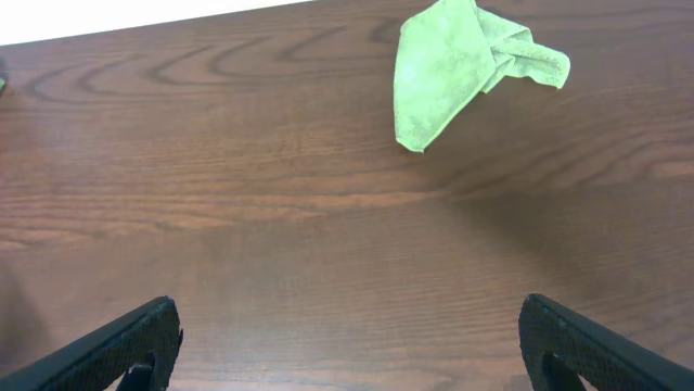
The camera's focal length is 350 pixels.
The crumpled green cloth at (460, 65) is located 16.2 inches from the end effector's fingertips.
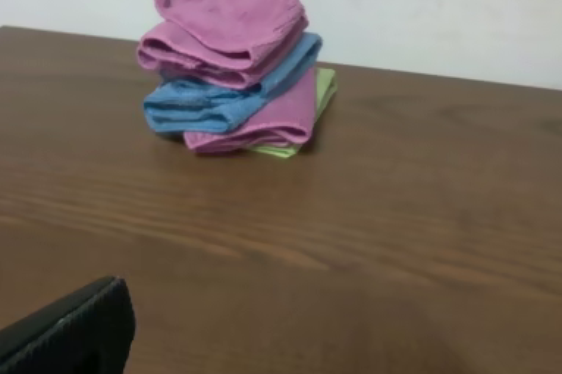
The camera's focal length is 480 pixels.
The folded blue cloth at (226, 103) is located 12.7 inches from the end effector's fingertips.
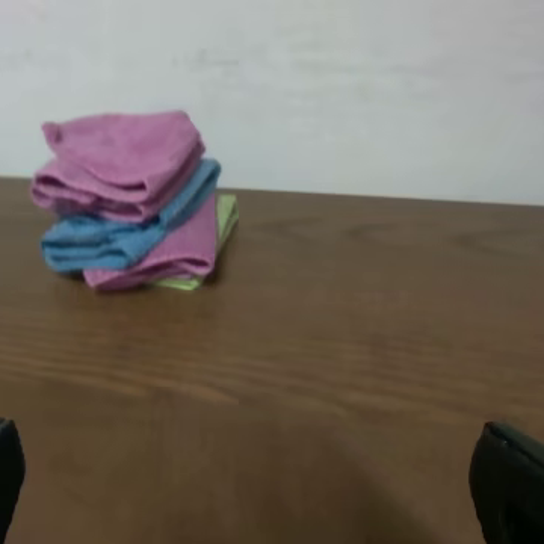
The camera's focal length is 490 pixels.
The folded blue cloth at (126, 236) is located 12.7 inches from the end effector's fingertips.
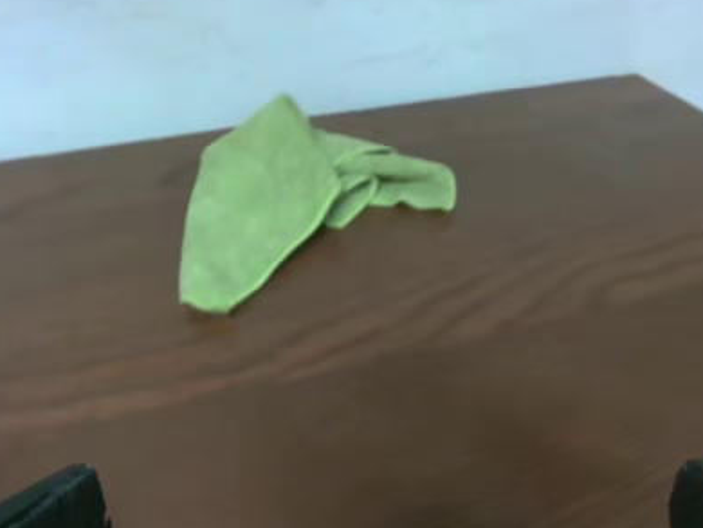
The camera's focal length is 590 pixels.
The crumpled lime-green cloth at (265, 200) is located 14.7 inches from the end effector's fingertips.
